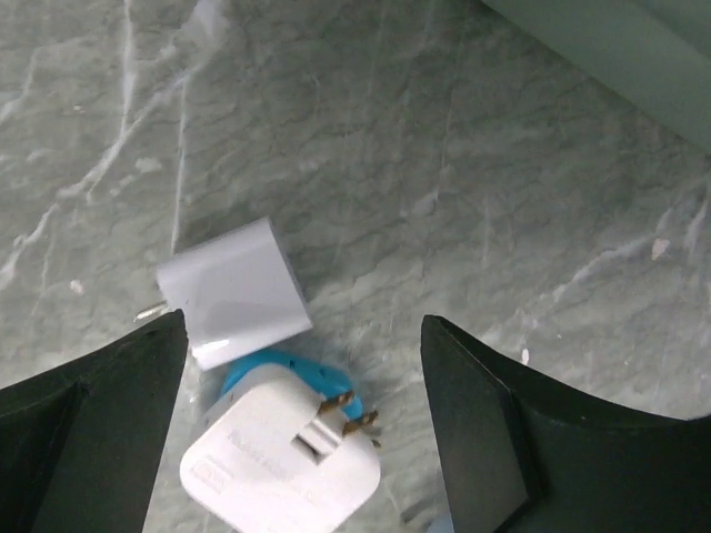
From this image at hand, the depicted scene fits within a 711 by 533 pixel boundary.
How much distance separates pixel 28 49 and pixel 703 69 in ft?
0.781

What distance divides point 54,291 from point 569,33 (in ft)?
0.691

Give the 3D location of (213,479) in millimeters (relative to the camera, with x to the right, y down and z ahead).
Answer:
(-51, 76, 168)

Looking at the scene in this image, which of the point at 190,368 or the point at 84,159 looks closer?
the point at 84,159

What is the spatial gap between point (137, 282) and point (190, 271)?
0.035 meters

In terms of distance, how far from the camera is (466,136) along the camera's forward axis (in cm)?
19.1

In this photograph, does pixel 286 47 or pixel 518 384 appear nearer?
pixel 518 384

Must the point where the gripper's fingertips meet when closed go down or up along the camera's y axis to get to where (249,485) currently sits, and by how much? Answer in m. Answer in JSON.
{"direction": "down", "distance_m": 0.061}

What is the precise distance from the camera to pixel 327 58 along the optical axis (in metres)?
0.174

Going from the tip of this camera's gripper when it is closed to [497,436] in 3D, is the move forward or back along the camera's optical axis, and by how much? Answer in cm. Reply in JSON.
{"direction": "back", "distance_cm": 6.1}

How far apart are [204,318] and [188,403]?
54 millimetres

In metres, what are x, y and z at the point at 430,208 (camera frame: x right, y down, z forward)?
(0.030, -0.023, 0.195)

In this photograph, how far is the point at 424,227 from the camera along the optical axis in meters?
0.196

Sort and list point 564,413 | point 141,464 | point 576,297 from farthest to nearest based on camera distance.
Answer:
point 576,297, point 141,464, point 564,413

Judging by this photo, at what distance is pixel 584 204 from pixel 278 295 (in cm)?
13.4

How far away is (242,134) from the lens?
175mm

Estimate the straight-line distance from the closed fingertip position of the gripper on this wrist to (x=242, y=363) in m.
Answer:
0.050

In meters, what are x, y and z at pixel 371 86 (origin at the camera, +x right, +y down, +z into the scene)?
(0.006, -0.067, 0.180)

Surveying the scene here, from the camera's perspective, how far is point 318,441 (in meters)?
0.174

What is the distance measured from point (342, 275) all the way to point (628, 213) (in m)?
0.125

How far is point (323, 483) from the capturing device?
0.583 ft

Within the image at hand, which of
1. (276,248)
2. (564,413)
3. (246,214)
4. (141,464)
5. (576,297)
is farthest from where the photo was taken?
(576,297)

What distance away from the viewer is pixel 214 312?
0.163 metres

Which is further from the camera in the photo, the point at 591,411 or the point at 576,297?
the point at 576,297

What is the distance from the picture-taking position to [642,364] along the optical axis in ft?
0.760

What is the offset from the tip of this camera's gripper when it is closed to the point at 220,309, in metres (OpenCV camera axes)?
(-0.031, -0.003, 0.015)

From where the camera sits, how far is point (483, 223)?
20.1 centimetres
